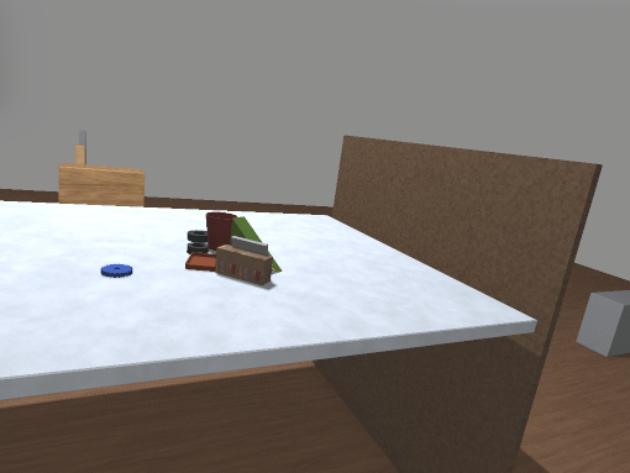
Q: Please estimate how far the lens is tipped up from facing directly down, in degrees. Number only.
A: 77
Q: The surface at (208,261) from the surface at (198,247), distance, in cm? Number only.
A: 6.0
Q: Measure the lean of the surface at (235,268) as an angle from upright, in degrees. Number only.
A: 0
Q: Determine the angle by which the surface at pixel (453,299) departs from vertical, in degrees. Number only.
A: 90
